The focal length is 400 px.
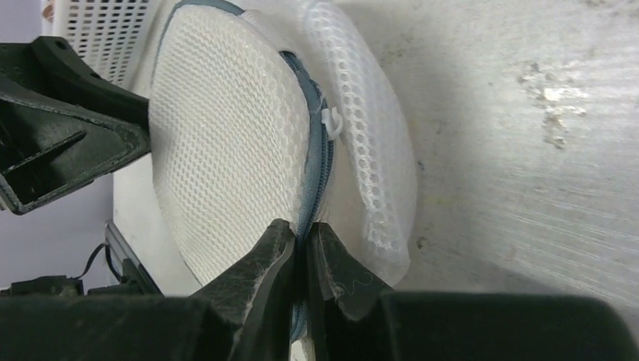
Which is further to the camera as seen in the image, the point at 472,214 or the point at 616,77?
the point at 472,214

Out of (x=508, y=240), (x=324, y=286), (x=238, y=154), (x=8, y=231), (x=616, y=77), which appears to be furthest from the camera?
(x=8, y=231)

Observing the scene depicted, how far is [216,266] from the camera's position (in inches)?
7.75

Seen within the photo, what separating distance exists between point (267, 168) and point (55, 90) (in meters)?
0.18

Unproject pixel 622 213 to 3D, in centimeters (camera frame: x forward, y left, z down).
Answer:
(10.8, -8.1, 0.9)

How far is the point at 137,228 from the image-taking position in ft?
1.87

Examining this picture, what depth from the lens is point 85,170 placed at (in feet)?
0.71

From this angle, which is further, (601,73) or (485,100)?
(485,100)

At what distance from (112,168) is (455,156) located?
0.17m

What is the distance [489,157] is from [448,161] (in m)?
0.02

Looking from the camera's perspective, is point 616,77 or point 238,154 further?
point 238,154

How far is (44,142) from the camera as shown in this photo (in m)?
0.21

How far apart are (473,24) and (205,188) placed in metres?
0.14

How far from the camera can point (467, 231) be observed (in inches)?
5.75

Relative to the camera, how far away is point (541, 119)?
12.5 cm

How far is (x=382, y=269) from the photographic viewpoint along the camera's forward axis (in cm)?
14.4

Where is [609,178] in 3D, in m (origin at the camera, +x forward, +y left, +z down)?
(0.111, -0.080, -0.001)

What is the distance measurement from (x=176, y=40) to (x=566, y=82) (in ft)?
0.52

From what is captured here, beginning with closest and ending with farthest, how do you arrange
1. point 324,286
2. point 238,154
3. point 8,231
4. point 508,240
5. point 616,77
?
point 324,286, point 616,77, point 508,240, point 238,154, point 8,231

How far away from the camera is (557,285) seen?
4.79 inches

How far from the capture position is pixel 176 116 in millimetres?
201

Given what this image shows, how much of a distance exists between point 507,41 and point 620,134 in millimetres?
45

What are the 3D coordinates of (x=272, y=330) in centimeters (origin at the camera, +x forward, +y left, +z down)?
(8.7, 1.0, 3.3)
